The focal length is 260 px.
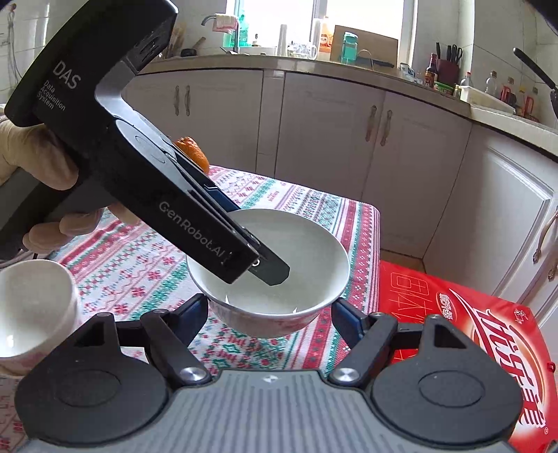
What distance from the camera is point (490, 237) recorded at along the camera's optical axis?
0.548 metres

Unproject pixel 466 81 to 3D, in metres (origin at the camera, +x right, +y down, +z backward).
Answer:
(0.870, -0.698, -0.735)

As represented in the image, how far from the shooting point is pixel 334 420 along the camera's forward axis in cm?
4.0

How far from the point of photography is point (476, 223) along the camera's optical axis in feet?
2.130

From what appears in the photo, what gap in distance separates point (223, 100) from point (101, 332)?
108.1cm

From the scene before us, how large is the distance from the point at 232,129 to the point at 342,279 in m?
1.021

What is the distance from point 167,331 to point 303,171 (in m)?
1.022

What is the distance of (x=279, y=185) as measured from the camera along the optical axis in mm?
488

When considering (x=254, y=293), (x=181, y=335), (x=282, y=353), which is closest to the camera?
(x=181, y=335)

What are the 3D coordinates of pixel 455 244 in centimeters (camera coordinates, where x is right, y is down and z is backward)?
(67.7, 1.7, -77.6)

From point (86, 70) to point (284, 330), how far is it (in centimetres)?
15.2

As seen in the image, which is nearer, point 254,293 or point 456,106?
point 254,293

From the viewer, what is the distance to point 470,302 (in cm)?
27.8

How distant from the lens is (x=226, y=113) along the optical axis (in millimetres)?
990

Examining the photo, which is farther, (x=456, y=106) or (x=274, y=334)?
(x=456, y=106)

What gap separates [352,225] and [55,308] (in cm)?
40.1

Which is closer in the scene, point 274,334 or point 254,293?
point 274,334

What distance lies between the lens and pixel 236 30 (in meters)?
1.053

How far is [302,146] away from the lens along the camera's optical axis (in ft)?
3.225

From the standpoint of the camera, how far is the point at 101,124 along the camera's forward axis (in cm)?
7.2

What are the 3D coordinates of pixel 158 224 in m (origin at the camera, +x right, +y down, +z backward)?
(-0.040, -0.005, -0.086)

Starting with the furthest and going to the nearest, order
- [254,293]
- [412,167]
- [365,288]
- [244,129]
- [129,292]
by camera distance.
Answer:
[244,129] → [412,167] → [365,288] → [129,292] → [254,293]

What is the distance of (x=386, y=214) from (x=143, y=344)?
1.089m
